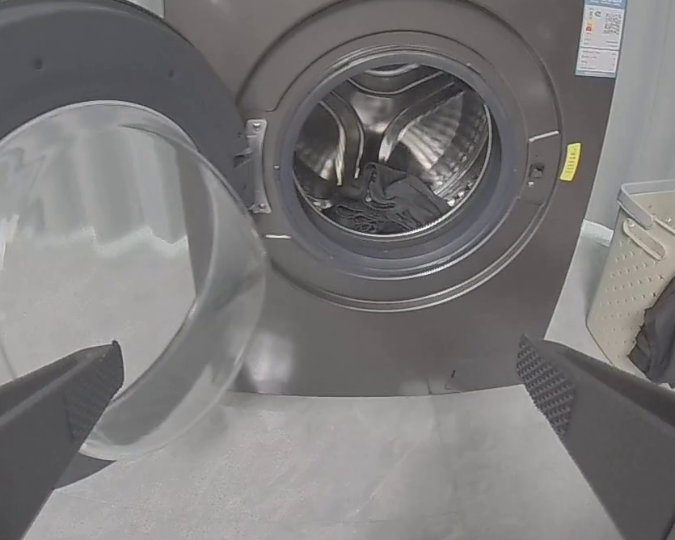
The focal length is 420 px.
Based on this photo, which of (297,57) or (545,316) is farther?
(545,316)

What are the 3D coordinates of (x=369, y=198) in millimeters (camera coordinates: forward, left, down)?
(772, -60, -130)

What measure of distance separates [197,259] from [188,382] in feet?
0.432

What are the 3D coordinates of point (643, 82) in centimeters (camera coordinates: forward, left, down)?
(99.0, -91.8, -48.2)

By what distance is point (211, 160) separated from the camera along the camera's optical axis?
41.9cm

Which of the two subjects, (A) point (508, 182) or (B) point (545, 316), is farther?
(B) point (545, 316)

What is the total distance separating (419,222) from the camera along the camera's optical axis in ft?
2.460

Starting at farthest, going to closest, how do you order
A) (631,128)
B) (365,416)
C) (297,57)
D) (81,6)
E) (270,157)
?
(631,128)
(365,416)
(270,157)
(297,57)
(81,6)

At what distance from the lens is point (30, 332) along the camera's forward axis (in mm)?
299

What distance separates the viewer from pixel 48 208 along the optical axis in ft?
0.902

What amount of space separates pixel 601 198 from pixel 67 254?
1434mm

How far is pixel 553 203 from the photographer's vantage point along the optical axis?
0.575m

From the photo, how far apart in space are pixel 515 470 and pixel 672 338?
34.9 cm

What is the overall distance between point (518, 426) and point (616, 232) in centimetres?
42.7

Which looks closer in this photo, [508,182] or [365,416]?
[508,182]

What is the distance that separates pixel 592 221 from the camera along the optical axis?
1.269 m

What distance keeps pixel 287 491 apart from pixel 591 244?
112.2 centimetres

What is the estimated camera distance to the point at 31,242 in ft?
0.893

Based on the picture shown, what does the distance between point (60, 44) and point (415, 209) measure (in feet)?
2.067

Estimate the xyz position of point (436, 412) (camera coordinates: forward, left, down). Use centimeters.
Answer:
(80.4, -18.5, 27.4)

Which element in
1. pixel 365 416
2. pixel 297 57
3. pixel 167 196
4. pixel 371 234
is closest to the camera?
pixel 167 196

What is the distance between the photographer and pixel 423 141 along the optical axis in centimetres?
79.6

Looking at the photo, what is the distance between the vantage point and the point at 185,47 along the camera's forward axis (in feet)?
1.088
